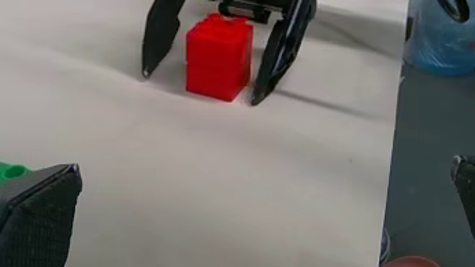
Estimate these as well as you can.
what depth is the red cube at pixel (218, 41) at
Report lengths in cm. 30.3cm.
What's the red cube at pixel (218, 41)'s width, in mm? 36mm.
